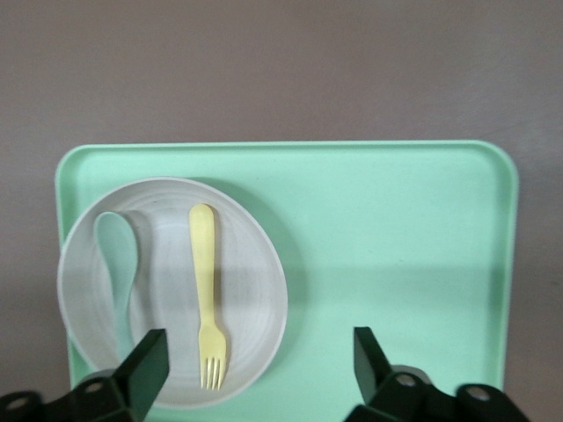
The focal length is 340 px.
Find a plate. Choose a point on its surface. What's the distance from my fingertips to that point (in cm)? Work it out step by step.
Where the fingertips would meet: at (261, 336), depth ~ 16.4 cm
Plate: at (251, 308), depth ~ 29.5 cm
Forward = object depth - fingertip depth = 29.5 - 16.4 = 13.1 cm
Right of the fingertips ~ -1.7 cm
Down from the fingertips ~ 2.3 cm
Total distance = sqrt(forward**2 + right**2 + down**2) = sqrt(13.1**2 + (-1.7)**2 + 2.3**2) = 13.4 cm
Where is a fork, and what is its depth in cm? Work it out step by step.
Pixel: (202, 223)
Opposite edges: (201, 203), (215, 389)
Span in pixels = sqrt((215 - 201)**2 + (389 - 203)**2) = 187 px
Physical span ~ 16.4 cm
Distance from the camera = focal length * physical span / span in pixels = 340 * 16.4 / 187 = 29.8 cm
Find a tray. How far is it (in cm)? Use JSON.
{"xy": [391, 233], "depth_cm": 27.8}
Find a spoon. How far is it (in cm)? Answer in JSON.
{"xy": [116, 239], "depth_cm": 29.0}
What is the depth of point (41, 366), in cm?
33.2
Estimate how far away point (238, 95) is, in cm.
28.2
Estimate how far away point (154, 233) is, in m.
0.296
